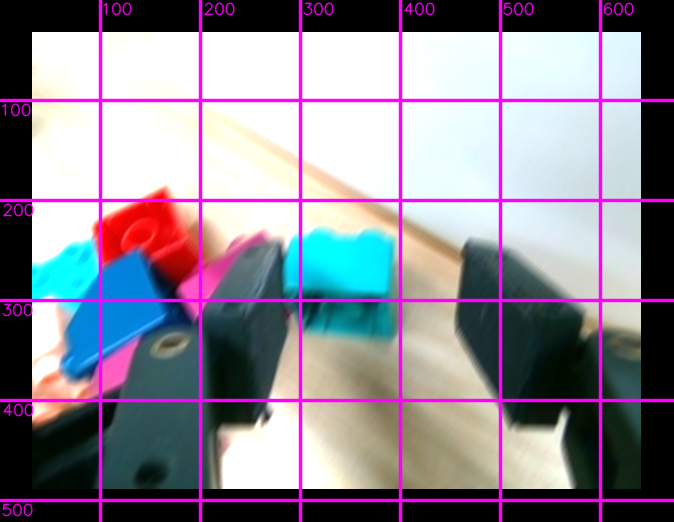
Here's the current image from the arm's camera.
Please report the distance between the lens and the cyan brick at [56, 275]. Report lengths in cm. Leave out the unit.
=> 15.2
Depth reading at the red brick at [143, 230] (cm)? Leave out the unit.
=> 15.7
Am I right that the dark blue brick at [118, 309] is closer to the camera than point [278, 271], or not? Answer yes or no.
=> no
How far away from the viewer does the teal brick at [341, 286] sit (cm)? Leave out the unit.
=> 11.5
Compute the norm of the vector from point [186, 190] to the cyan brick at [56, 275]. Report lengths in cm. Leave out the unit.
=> 6.5
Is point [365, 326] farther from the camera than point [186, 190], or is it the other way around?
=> point [186, 190]
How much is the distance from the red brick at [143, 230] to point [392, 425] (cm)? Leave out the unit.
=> 11.4
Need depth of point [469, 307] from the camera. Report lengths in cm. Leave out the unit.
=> 9.6
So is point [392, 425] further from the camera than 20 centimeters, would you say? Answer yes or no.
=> no
